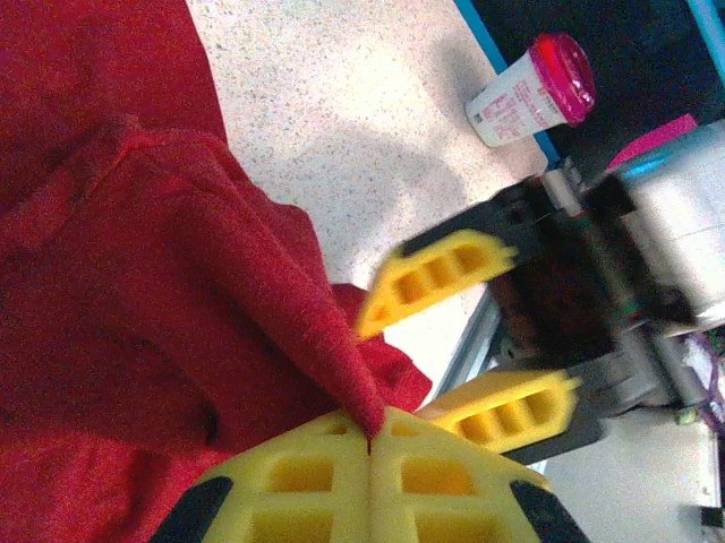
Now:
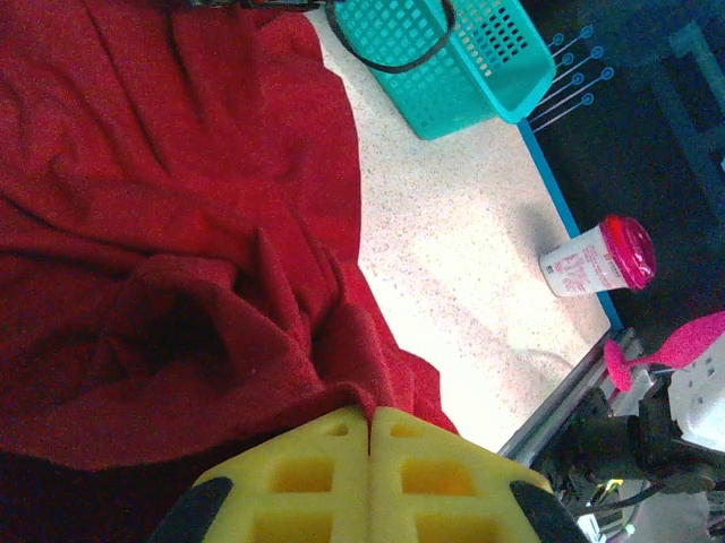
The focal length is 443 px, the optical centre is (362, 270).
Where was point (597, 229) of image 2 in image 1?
[527, 56]
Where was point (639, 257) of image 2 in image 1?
[577, 83]
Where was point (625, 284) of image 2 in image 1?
[564, 119]
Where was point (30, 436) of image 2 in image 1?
out of view
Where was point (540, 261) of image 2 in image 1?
[467, 110]
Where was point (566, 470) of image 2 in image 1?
[525, 337]
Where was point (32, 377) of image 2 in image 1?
out of view
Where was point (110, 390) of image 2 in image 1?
out of view
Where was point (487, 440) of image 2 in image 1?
[441, 341]
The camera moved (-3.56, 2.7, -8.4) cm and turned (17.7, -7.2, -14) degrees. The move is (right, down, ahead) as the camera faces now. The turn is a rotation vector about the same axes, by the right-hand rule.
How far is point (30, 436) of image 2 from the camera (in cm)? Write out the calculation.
Same point in image 1: out of view, so can't triangulate
Estimated depth ≈ 15.4 cm
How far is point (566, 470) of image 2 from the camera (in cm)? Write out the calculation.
Same point in image 1: (525, 337)
Lens distortion: small
With the camera's turn undone = (525, 337) rotated by (-17.7, 7.2, 14) degrees = (572, 551)
Shift in y = 551 - 470 = 81 px
Pixels from centre = 551 - 270 = 281 px
Depth = (focal length * move down - pixels from centre * move ahead) / shift = (443 * 2.7 - 281 * (-8.4)) / 81 = (1196.1 - (-2360.4)) / 81 = 3556.5 / 81 = 43.9 cm
